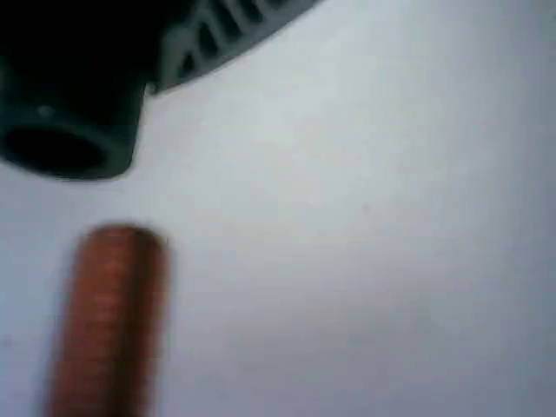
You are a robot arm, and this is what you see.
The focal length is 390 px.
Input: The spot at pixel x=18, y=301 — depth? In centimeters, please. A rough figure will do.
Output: Seen from the camera, the spot at pixel x=18, y=301 lies at a depth of 23 cm.
